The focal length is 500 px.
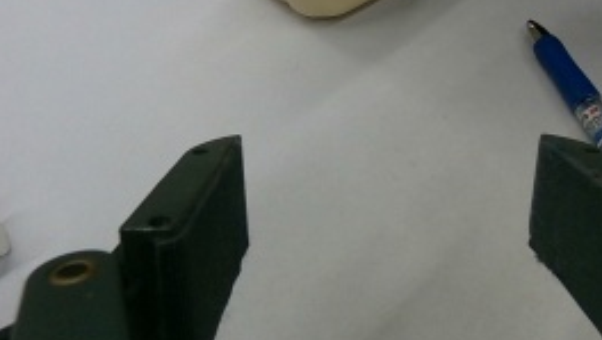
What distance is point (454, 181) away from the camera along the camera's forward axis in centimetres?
18.1

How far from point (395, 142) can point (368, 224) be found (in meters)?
0.039

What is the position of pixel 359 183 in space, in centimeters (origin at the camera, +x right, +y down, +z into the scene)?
(2.2, 0.5, 18.8)

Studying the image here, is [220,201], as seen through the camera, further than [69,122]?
No

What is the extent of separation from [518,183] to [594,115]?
0.040m

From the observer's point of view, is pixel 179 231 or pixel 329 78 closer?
pixel 179 231

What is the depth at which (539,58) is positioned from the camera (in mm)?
203

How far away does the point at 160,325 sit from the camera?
7.4cm

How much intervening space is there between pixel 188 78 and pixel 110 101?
3.7 cm

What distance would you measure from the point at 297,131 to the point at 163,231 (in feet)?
0.464

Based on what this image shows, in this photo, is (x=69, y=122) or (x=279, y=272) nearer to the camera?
(x=279, y=272)

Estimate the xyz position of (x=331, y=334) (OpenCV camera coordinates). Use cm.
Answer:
(1.0, 5.1, 15.7)

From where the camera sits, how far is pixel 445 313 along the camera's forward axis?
0.154 m

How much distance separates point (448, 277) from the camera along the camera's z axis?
0.160 metres

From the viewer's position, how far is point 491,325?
0.489 ft

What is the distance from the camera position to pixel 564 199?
84mm

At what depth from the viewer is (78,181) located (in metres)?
0.213

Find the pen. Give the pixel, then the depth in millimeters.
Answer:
(578, 94), 183 millimeters
